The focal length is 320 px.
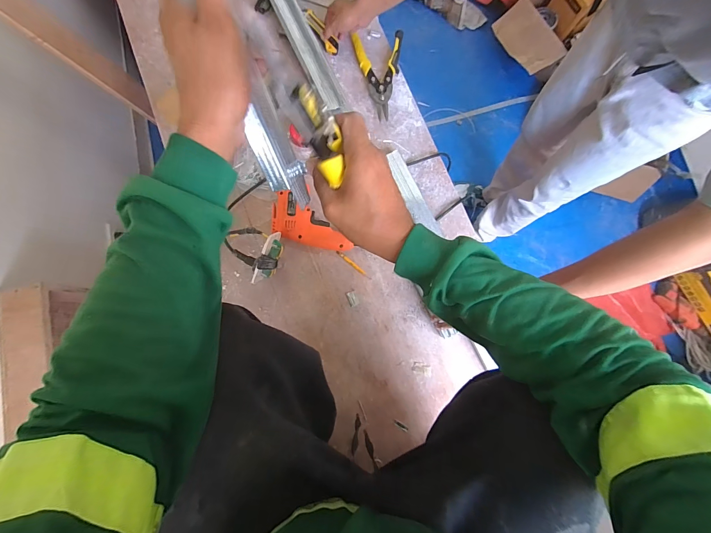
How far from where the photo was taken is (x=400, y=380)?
68.7 centimetres

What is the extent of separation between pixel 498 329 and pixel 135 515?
31.0cm

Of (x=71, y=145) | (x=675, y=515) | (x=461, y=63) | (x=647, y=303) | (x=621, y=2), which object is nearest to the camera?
(x=675, y=515)

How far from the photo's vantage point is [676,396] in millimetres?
229

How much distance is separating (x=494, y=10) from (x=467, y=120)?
0.540m

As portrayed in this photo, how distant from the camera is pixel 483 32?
1.522 m

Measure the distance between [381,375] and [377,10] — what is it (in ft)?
2.485

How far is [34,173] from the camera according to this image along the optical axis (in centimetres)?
107.3

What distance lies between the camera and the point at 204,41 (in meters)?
0.239

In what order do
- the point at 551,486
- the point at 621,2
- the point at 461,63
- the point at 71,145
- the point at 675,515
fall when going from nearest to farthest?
the point at 675,515
the point at 551,486
the point at 621,2
the point at 71,145
the point at 461,63

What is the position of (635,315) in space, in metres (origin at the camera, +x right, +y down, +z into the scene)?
(1.179, 0.205, 1.354)

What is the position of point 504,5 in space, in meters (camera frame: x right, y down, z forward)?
(0.689, -1.207, 1.482)

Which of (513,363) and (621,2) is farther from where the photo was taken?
(621,2)

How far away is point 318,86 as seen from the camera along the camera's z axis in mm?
729

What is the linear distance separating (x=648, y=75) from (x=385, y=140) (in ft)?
1.718

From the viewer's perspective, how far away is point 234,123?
0.270 m

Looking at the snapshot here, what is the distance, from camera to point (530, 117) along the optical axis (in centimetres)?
96.6

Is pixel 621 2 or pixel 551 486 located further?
pixel 621 2

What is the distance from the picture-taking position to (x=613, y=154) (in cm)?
75.1

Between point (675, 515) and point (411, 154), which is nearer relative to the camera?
point (675, 515)

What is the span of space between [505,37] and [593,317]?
5.368 feet

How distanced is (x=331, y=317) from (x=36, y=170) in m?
1.163

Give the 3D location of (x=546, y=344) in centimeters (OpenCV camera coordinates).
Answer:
(16.5, 6.7, 27.7)
